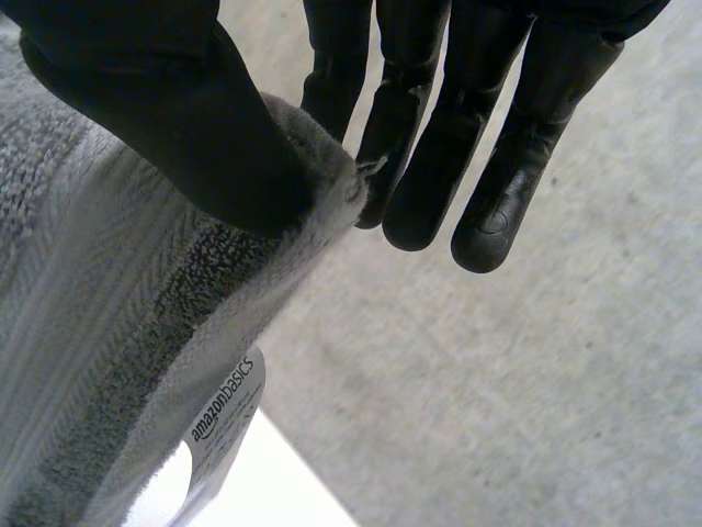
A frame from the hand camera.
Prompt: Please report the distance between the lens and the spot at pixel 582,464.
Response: 0.639 m

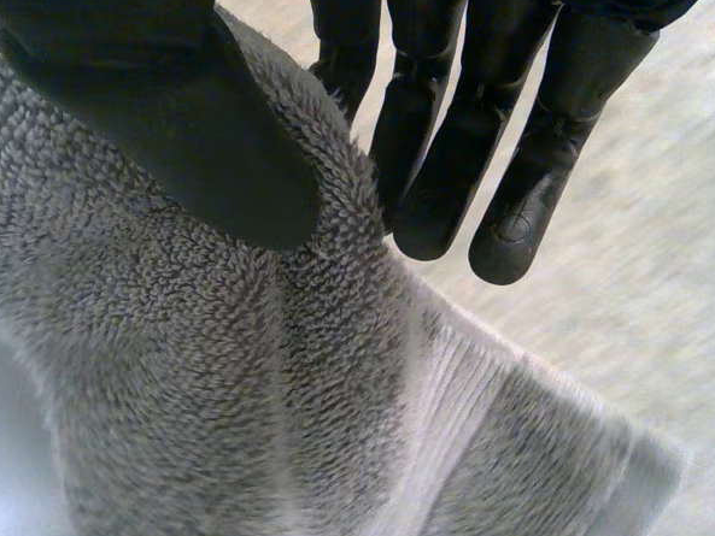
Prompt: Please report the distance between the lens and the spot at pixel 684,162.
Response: 0.550 m

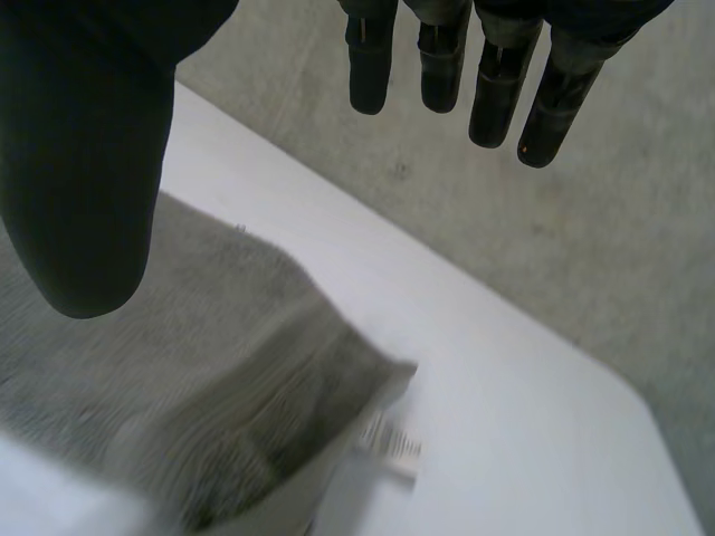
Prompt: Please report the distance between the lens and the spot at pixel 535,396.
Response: 0.429 m

